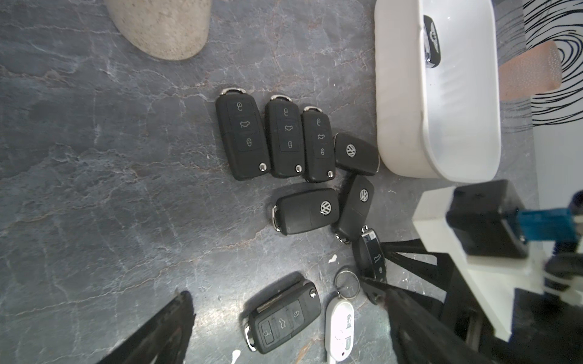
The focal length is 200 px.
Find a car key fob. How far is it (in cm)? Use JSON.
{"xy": [237, 112], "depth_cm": 15.8}
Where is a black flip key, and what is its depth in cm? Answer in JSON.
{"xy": [284, 132], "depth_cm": 17.5}
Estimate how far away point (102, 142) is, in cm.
13.4
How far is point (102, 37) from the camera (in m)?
0.136
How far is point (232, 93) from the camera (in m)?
0.166
